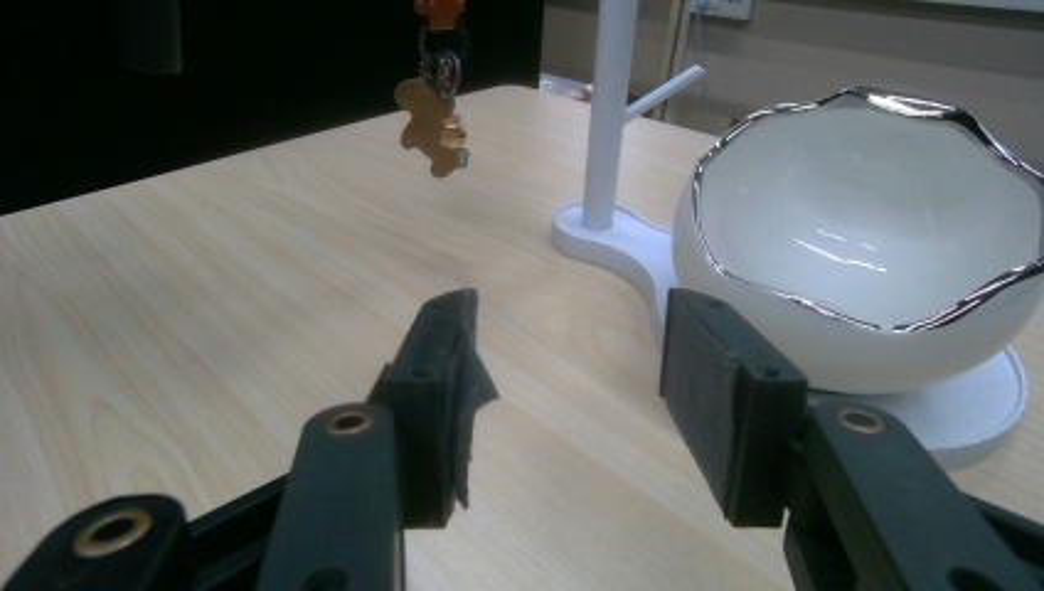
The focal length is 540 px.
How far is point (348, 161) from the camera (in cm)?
45.8
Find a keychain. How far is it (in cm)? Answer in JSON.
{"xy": [424, 92], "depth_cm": 29.4}
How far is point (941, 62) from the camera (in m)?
1.295
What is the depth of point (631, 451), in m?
0.220
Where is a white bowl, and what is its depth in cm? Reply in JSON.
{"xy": [860, 215], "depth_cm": 25.4}
